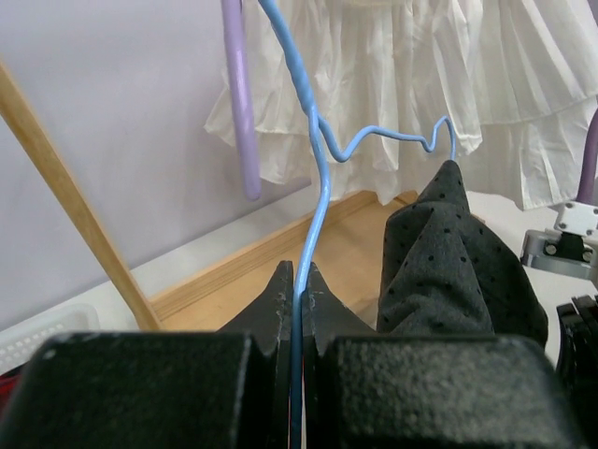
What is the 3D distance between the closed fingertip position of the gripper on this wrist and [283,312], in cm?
5.8

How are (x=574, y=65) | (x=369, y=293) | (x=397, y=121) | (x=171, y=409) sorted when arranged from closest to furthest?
(x=171, y=409) < (x=574, y=65) < (x=397, y=121) < (x=369, y=293)

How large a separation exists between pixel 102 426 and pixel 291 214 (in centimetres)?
74.1

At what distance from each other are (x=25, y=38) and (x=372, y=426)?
63.6 centimetres

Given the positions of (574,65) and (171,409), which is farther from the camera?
(574,65)

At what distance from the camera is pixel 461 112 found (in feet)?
1.23

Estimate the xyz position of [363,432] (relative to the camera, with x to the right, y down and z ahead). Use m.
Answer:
(0.005, 0.017, 0.029)

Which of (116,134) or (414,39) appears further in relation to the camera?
(116,134)

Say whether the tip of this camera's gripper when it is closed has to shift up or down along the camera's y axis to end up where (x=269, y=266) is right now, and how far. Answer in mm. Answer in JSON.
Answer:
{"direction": "down", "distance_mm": 63}

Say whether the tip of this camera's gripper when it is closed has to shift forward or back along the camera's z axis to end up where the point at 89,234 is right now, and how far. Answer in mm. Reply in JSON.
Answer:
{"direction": "forward", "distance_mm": 174}

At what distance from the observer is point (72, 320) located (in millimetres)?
509

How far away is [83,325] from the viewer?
50.2cm

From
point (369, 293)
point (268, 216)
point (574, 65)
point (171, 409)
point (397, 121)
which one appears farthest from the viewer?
point (268, 216)

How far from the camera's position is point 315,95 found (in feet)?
1.52

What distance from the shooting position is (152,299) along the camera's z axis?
1.896ft

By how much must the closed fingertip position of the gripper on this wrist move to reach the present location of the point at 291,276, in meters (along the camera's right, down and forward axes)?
(-0.001, 0.001, -0.026)

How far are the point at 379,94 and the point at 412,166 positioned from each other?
10.1 centimetres

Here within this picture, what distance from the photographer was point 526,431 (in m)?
0.03

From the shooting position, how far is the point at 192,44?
0.59 m

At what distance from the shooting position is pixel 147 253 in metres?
0.72

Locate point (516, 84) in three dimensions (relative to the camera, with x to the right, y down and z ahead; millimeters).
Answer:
(219, -137, 362)

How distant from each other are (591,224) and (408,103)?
24.8 cm

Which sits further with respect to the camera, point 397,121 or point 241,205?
point 241,205

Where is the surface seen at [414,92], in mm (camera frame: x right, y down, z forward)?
(132, -147, 412)

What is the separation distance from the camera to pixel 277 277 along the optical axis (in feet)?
0.40

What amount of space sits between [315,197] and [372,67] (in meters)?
0.41

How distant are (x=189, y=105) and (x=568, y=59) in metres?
0.54
